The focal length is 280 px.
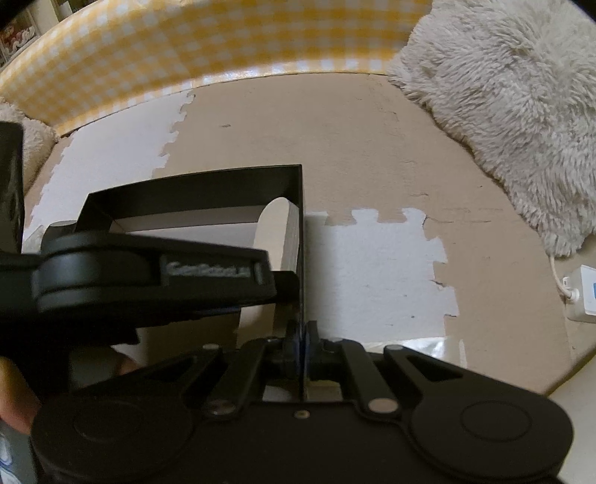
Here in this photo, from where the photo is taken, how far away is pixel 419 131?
29.9 cm

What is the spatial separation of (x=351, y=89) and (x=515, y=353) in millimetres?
386

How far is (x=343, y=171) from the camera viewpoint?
272mm

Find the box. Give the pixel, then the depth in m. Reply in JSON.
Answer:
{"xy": [194, 197], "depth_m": 0.215}

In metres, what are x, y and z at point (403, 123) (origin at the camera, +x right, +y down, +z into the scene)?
(0.125, -0.170, 0.306)

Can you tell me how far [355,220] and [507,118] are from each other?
19.4cm

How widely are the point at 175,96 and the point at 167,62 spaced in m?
0.067

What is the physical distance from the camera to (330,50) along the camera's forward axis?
34.2 cm

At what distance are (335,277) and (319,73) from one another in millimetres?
349

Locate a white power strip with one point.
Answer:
[585,294]

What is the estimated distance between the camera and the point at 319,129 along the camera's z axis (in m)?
0.305

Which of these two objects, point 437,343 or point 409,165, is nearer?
point 437,343

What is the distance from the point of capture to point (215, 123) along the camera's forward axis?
32.6 cm

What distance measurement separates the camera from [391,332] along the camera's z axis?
201mm

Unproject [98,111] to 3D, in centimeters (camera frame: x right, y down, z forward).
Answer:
(-41.2, -29.2, 38.0)

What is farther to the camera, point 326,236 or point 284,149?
point 284,149

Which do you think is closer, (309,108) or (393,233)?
(393,233)

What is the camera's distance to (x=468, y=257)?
224mm

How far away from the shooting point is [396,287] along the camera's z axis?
21.6 centimetres
